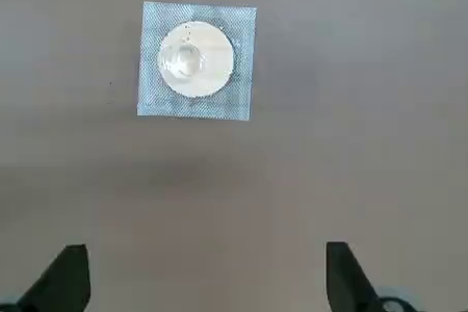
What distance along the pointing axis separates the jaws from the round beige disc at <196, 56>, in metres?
0.29m
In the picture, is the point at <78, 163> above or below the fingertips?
above
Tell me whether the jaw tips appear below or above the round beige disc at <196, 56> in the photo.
below
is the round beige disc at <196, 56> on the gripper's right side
no
